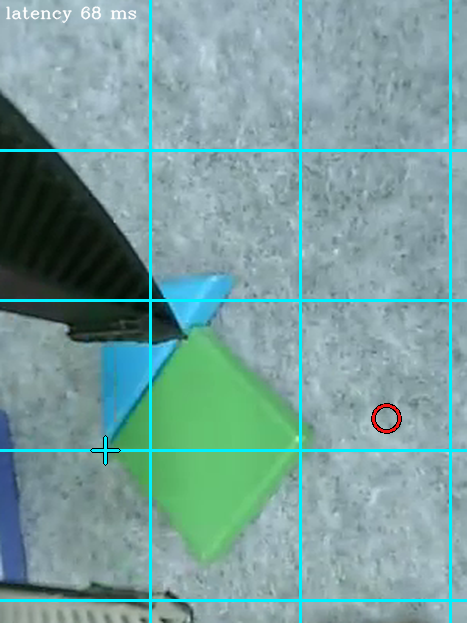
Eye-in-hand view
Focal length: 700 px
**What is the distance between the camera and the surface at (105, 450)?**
17.1cm

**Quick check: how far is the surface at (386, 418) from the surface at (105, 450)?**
7.4cm

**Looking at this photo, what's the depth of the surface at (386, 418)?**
12.9cm

